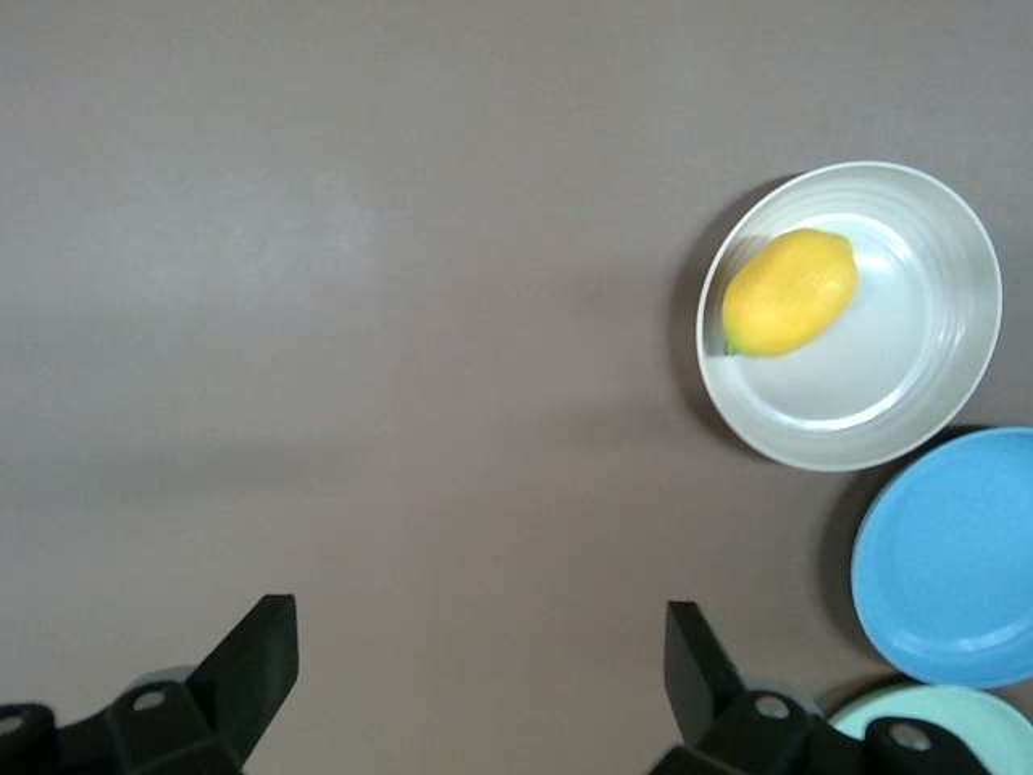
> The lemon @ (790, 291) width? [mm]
about 60 mm
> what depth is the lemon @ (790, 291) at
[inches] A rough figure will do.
about 14 in
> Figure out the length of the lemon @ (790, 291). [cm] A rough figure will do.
about 9 cm
